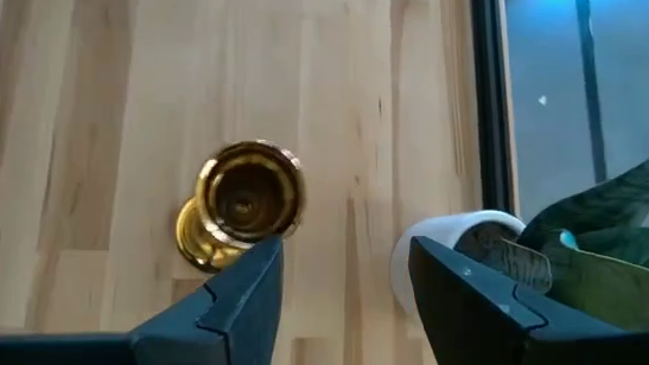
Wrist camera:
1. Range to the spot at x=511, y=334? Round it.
6 cm
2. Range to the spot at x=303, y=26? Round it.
35 cm
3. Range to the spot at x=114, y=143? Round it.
28 cm
